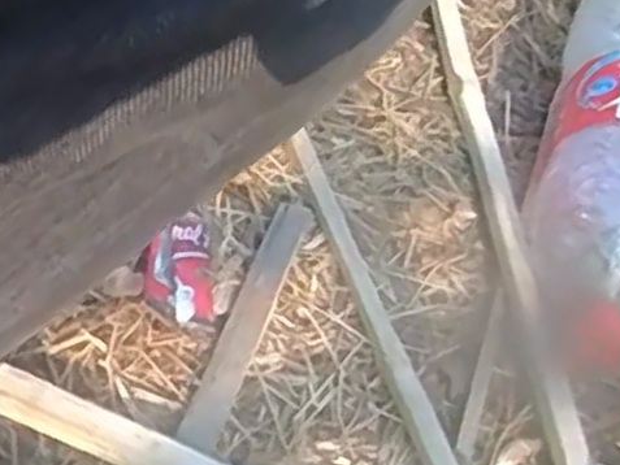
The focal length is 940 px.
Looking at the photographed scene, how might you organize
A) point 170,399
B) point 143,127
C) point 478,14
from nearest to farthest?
point 143,127 → point 170,399 → point 478,14

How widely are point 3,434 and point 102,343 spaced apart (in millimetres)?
59

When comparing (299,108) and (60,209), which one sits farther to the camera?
(60,209)

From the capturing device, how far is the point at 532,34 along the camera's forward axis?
0.68 meters

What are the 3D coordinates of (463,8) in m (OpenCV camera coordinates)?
(0.113, -0.165, 0.686)

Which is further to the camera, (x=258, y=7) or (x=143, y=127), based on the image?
(x=143, y=127)

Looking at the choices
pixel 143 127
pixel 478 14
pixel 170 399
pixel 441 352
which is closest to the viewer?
pixel 143 127

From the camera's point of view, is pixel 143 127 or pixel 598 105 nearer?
pixel 143 127

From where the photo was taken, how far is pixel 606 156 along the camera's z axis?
19.14 inches

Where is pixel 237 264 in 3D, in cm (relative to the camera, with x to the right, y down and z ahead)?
(-3.7, 1.6, 48.4)

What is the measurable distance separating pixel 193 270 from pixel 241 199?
0.07 metres

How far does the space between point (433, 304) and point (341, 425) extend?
93 mm

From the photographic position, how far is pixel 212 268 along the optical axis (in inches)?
18.84

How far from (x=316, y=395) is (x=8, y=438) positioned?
14.1 cm

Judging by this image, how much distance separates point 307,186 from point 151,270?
115mm

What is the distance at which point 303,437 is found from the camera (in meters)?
0.44

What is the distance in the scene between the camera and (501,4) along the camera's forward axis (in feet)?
2.30

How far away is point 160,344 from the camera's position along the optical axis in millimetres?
454

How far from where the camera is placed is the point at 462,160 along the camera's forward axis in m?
0.57

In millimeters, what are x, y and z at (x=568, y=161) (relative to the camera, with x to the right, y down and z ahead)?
(141, -39, 509)

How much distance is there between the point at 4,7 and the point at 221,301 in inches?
13.33

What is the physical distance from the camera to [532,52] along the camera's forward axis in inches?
26.46

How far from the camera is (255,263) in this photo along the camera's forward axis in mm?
482
